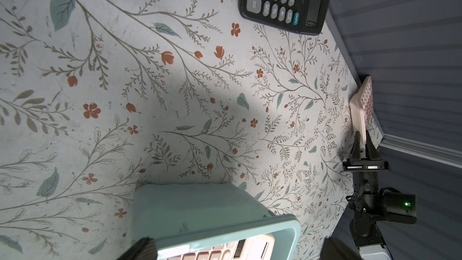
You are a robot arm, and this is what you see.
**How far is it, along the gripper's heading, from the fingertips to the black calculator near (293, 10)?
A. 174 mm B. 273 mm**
B.

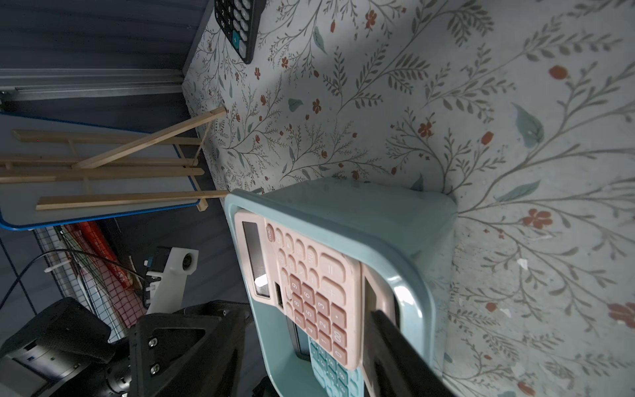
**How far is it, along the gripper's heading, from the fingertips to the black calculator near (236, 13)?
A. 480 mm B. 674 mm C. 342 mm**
C.

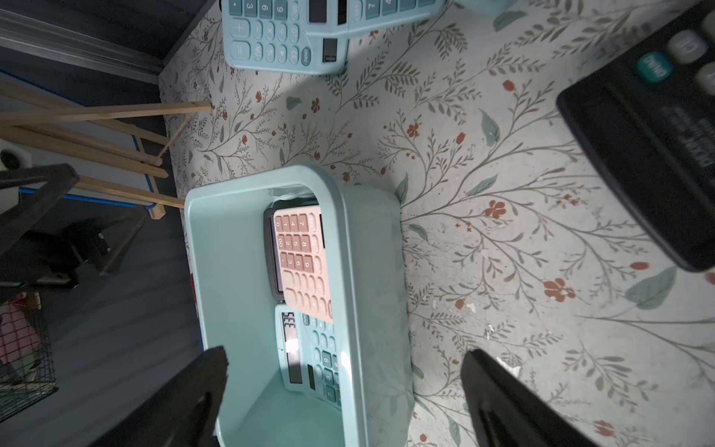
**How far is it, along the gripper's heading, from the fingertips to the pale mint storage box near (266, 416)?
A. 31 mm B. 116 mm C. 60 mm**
B.

